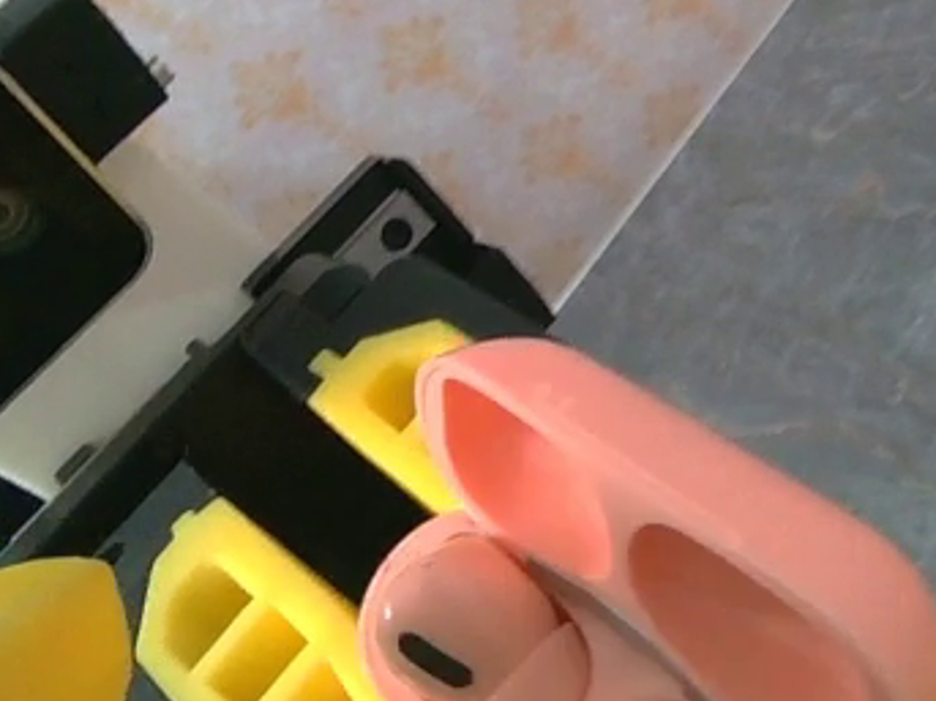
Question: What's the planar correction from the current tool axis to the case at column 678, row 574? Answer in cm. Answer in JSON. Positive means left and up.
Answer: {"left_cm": -0.6, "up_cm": 0.5}

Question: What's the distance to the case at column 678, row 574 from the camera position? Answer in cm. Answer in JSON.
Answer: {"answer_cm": 9.0}

